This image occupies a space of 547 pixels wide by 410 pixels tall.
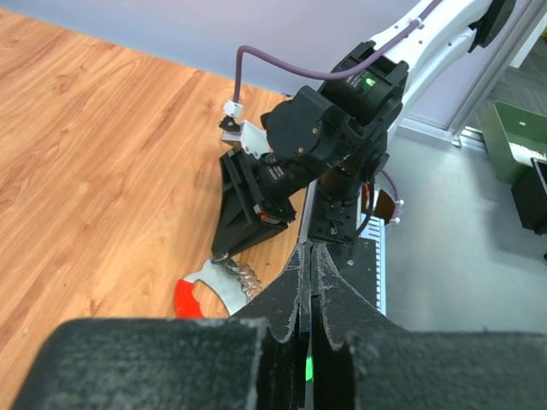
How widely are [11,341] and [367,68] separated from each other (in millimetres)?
445

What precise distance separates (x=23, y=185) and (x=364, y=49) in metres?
0.451

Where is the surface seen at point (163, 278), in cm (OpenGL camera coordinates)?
(-12.8, -8.8, -45.1)

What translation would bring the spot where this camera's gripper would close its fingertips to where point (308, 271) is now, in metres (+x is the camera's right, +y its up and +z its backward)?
(-0.004, -0.001, 0.037)

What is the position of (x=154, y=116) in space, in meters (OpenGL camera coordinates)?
(-0.194, 0.146, -0.634)

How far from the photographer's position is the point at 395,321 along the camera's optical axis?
0.463 metres

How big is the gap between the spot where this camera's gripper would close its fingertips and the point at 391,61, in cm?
31.0

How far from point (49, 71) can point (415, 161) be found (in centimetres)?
66.5

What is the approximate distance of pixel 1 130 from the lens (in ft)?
1.816

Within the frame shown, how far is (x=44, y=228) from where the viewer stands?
0.466 m

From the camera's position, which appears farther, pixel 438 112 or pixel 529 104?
pixel 529 104

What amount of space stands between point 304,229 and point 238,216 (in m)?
0.132

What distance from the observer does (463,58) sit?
0.680 m

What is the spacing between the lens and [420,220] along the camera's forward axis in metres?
0.593

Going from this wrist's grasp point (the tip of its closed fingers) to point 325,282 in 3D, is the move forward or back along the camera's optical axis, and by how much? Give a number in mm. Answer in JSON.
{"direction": "back", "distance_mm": 47}

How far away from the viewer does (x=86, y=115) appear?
605mm

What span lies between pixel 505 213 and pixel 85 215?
0.686m

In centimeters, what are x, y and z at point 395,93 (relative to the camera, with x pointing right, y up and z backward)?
(12.9, 11.8, -38.0)

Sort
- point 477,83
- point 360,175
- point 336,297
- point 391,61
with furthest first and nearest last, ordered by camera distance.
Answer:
point 477,83 > point 360,175 > point 391,61 > point 336,297

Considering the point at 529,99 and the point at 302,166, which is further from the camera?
the point at 529,99

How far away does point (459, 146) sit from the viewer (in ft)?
2.500

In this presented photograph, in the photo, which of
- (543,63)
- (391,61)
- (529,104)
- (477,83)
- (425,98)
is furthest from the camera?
(543,63)

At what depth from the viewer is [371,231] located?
55.8 cm

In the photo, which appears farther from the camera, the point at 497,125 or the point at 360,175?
the point at 497,125

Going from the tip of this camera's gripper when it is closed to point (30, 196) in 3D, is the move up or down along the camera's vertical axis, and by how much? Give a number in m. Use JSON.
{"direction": "up", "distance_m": 0.029}

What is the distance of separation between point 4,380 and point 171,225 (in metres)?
0.224

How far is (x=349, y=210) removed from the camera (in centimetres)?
56.3
